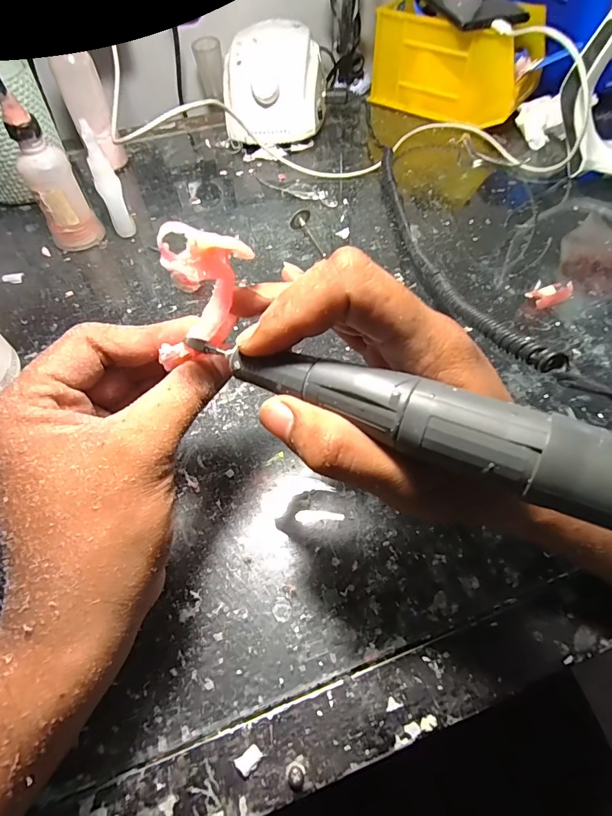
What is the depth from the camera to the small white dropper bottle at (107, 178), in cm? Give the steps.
Opposite edges: (79, 119), (134, 236)
True span across the view: about 10.8 cm
Apparent span = sqrt((134 - 79)^2 + (236 - 119)^2) = 129 px
Focal length: about 420 px
Depth = focal length * true span / apparent span = 420 * 10.8 / 129 = 35.2 cm
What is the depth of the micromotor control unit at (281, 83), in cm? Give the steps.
Opposite edges: (274, 19), (274, 146)
True span across the view: about 13.9 cm
Apparent span = 146 - 19 = 127 px
Depth = focal length * true span / apparent span = 420 * 13.9 / 127 = 46.0 cm
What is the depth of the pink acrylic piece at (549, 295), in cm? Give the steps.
Opposite edges: (525, 297), (573, 285)
True span across the view: about 3.8 cm
Apparent span = sqrt((573 - 525)^2 + (297 - 285)^2) = 49 px
Depth = focal length * true span / apparent span = 420 * 3.8 / 49 = 32.6 cm
